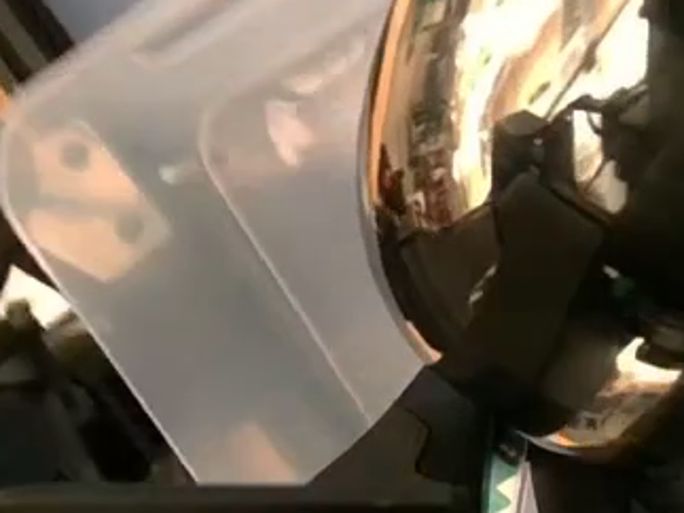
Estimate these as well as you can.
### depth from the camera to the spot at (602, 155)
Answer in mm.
64 millimetres.

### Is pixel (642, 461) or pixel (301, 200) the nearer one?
Pixel (642, 461).

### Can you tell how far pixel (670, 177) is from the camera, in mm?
61 millimetres.

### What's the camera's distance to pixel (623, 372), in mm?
64 millimetres.

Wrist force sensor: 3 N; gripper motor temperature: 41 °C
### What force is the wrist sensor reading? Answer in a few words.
It reads 3 N.

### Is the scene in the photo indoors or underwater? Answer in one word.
Indoors

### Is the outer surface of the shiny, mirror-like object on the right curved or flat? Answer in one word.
Curved

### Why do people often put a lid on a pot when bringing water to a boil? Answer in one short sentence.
A lid traps heat so the water boils faster.

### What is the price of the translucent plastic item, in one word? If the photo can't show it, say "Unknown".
Unknown

